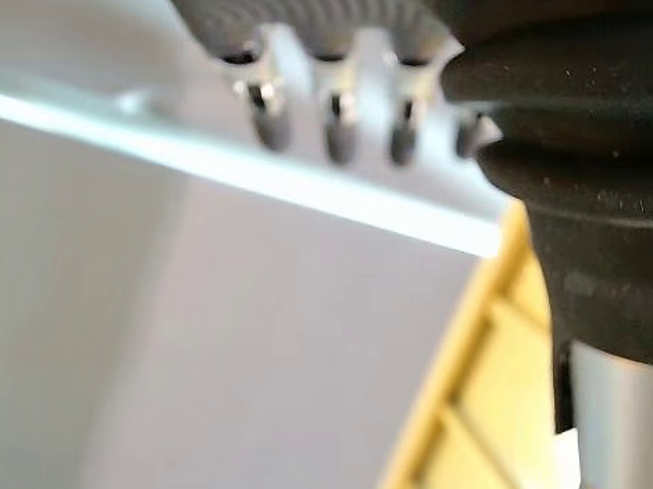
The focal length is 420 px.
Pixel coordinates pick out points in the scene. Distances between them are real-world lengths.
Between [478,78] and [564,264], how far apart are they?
0.030 m

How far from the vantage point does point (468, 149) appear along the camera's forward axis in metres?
0.152

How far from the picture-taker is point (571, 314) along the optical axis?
61 mm

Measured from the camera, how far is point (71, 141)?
1.866 ft

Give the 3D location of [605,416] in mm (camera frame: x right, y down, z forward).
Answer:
(42, 26, 61)

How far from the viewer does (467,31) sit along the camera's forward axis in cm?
6.3

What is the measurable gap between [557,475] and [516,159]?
0.246 m

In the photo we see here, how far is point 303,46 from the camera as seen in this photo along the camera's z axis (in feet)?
0.401

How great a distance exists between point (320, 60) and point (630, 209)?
0.102 m

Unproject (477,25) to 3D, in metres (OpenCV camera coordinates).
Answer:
(0.022, -0.032, 0.060)

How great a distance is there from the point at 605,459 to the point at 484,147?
0.051 m

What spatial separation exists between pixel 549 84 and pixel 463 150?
0.110m

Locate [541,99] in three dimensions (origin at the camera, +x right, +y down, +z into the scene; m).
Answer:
(0.027, -0.018, 0.051)

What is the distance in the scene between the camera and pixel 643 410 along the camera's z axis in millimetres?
55

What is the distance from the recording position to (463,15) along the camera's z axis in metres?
0.063

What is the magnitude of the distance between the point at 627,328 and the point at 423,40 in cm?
8.2

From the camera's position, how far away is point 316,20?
10.5 centimetres

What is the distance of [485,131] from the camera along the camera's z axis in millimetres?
135
